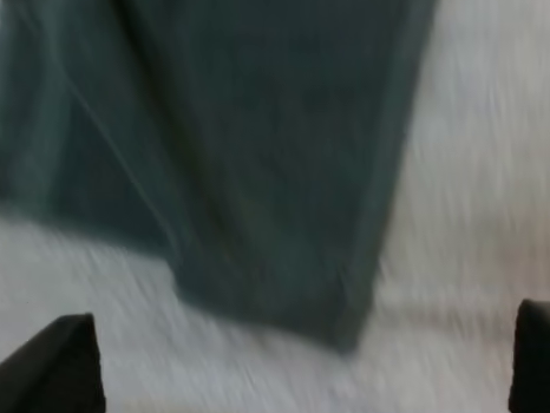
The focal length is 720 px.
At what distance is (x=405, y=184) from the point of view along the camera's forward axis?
335 millimetres

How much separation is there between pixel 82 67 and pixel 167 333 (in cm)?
15.5

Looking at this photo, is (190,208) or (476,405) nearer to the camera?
(476,405)

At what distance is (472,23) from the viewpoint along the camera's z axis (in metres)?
0.34

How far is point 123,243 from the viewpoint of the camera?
37.1 centimetres

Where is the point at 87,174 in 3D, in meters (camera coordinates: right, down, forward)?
(-0.100, -0.017, 0.384)

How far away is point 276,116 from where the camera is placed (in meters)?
0.36

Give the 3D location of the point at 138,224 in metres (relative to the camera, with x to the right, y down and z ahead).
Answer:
(-0.070, 0.009, 0.371)

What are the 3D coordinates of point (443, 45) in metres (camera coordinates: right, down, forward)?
(0.080, -0.076, 0.343)

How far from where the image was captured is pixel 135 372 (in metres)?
0.36

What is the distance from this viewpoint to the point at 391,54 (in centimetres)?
34.8

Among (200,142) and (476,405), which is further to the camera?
(200,142)

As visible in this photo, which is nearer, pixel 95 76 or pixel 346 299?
pixel 346 299

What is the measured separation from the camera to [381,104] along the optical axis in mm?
345

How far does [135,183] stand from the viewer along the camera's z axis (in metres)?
0.38

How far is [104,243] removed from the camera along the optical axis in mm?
374

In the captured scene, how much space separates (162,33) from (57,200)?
106 millimetres

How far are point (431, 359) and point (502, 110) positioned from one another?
117 mm

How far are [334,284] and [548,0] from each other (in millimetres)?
163

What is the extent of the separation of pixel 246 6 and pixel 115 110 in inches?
3.52

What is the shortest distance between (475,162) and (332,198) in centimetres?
6.7
